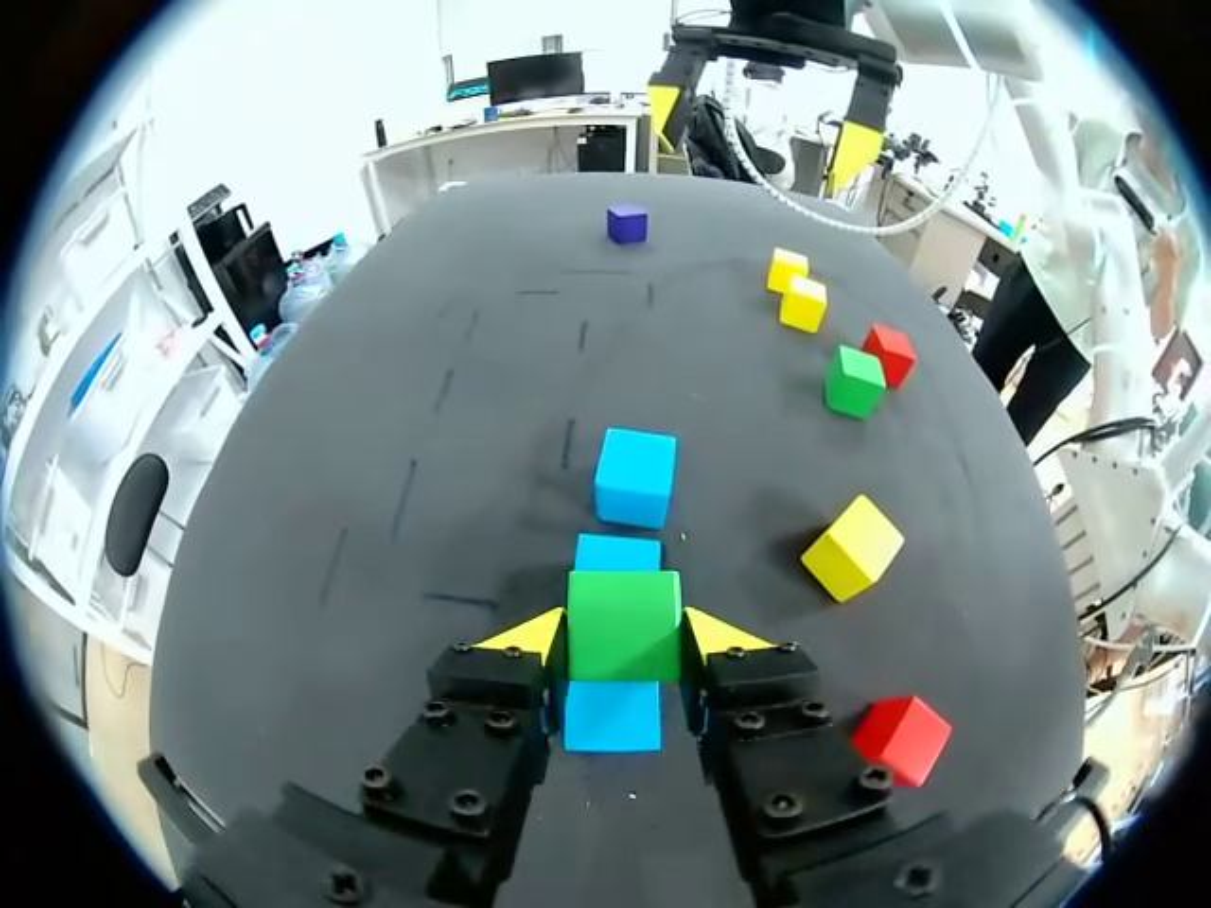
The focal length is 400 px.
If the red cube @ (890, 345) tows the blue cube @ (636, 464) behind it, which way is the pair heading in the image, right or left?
right
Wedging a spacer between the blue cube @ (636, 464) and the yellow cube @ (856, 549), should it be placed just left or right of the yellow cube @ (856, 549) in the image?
left
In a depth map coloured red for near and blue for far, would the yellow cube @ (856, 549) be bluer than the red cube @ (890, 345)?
no
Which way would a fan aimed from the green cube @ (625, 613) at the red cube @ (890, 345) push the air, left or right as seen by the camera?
right
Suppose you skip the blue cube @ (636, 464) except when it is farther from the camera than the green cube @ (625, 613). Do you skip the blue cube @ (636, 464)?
no
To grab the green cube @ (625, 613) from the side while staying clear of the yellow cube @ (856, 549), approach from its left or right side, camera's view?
left
